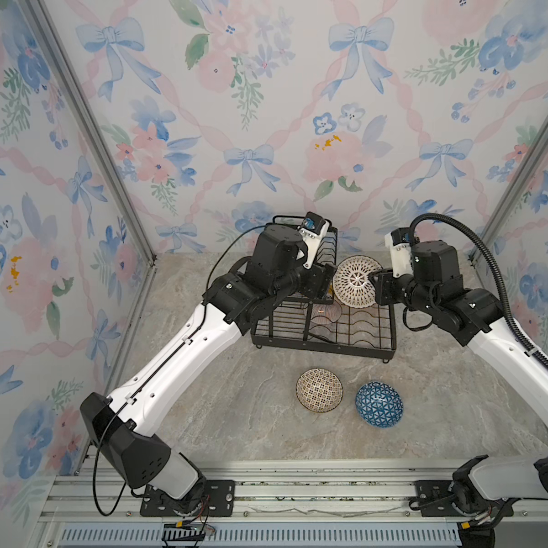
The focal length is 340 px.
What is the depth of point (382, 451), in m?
0.822
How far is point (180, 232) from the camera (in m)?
1.187
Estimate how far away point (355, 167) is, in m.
1.014
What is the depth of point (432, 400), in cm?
90.1
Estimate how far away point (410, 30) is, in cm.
76.6
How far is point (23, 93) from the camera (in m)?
0.685
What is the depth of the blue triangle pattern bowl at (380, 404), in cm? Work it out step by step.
Edges: (364, 420), (395, 389)
Actual span ≈ 11.0 cm
Span in pixels = sqrt((395 - 364)^2 + (420 - 389)^2) = 44 px
Depth = focal length * actual span / span in pixels = 340 * 11.0 / 44 = 85.0 cm
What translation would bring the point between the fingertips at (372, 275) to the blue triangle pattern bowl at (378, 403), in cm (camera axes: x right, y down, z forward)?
4.6, 32.5, 12.6
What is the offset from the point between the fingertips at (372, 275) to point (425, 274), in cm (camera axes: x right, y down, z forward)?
4.2, 0.8, -19.9
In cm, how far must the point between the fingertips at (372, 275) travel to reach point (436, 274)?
22.0
